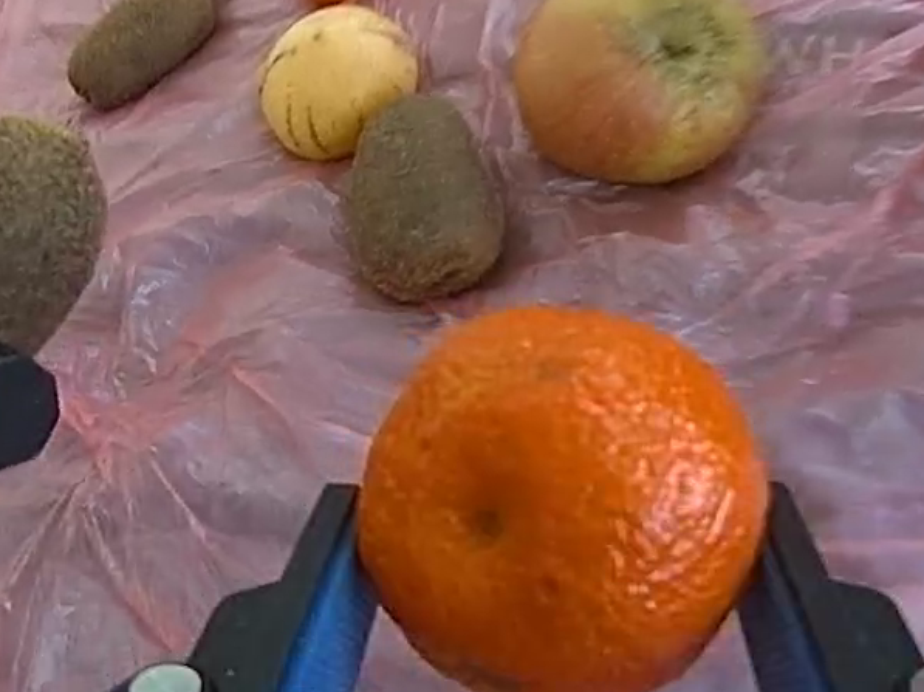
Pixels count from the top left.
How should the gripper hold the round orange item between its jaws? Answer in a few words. Gently, without squeezing too hard
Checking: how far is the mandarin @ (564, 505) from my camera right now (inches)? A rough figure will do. Approximately 4 inches.
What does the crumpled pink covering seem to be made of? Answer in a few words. Thin, shiny plastic
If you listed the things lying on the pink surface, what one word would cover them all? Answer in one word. Fruit
